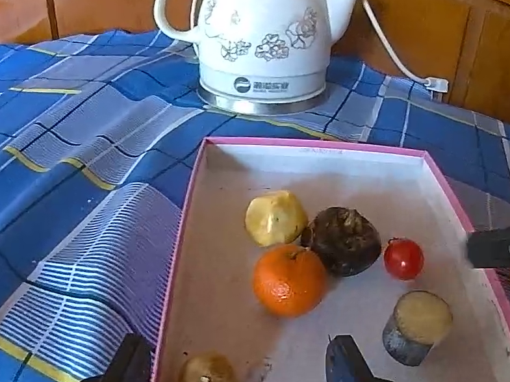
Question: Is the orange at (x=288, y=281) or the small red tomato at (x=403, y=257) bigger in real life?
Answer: The orange.

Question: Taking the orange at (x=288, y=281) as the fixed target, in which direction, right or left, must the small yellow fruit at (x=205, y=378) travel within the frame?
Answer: Right.

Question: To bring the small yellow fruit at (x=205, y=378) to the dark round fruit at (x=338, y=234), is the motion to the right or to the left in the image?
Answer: Right.

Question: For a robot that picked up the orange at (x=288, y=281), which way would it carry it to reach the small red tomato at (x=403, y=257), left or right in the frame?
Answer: Right.

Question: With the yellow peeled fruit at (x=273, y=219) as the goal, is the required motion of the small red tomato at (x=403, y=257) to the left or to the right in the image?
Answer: Left.

